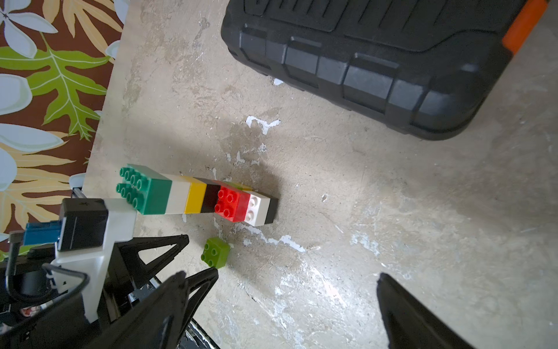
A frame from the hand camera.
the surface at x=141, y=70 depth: 0.47 meters
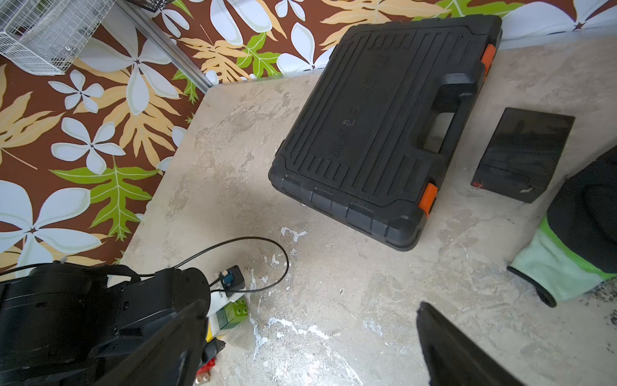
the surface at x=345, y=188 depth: 0.33 meters
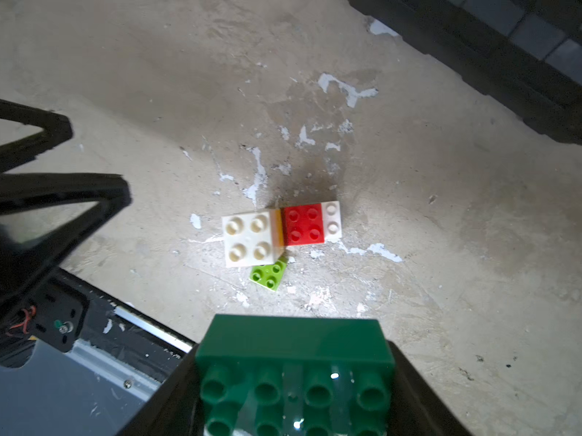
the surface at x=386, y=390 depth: 0.08 meters
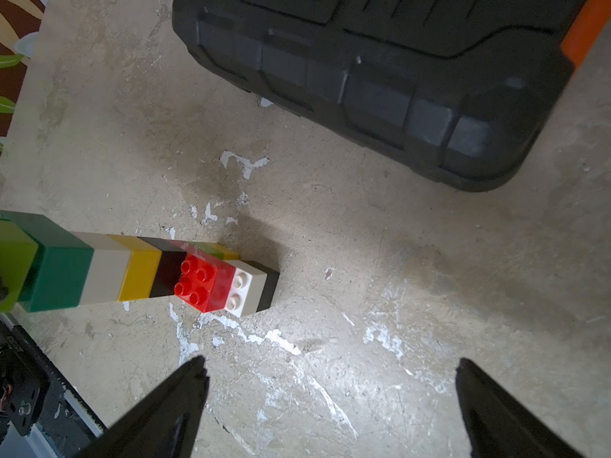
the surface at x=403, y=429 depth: 0.17 meters
